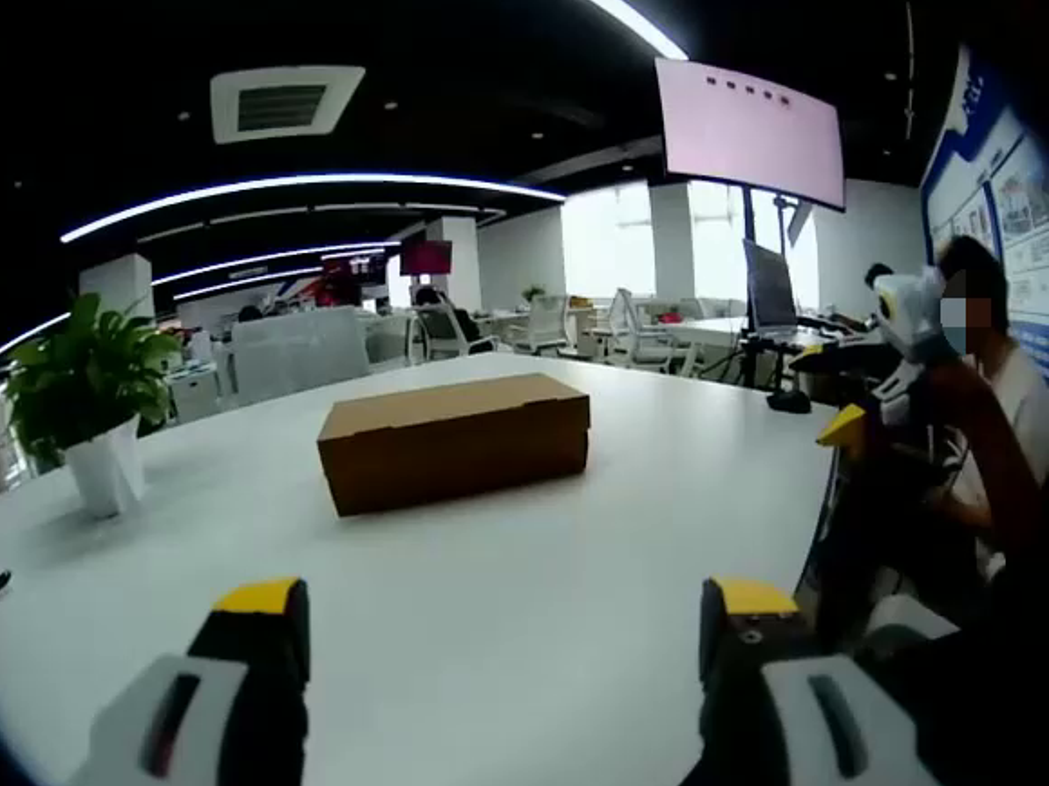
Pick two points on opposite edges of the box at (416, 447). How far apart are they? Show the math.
Actual size ≈ 30.2 cm
Edges: (322, 462), (588, 421)
Apparent size = √((588 − 322)² + (462 − 421)²) = 269 px
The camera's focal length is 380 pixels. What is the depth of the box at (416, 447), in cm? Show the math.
Depth = focal length × actual size / apparent size = 380 × 30.2 / 269 = 42.7 cm
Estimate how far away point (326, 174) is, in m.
3.248
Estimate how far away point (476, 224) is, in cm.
590.6
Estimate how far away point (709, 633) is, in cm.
8.3
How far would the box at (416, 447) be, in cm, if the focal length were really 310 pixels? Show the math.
Depth = focal length × actual size / apparent size = 310 × 30.2 / 269 = 34.8 cm
